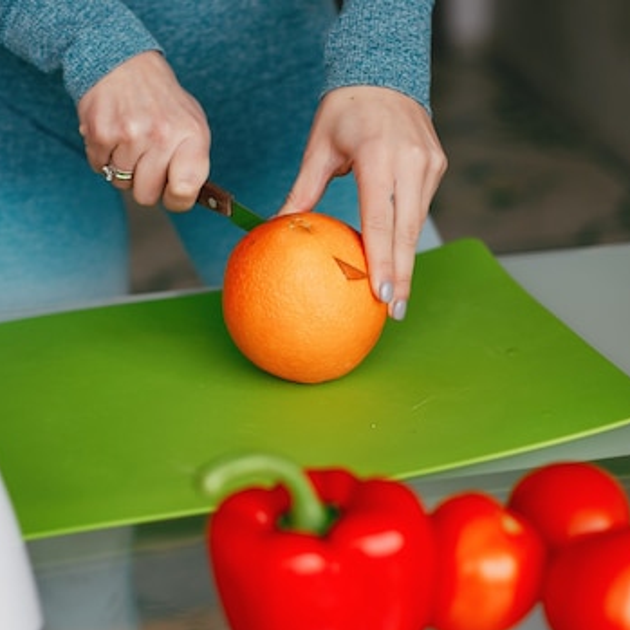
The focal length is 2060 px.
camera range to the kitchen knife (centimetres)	124.0
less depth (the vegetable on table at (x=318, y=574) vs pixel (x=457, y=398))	vegetable on table at (x=318, y=574)
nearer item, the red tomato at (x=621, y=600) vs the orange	red tomato
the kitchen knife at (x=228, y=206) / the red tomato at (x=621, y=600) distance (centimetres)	43.4
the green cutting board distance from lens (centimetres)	116.0
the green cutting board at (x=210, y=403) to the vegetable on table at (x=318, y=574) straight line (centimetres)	28.9
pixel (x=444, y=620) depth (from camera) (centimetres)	93.3
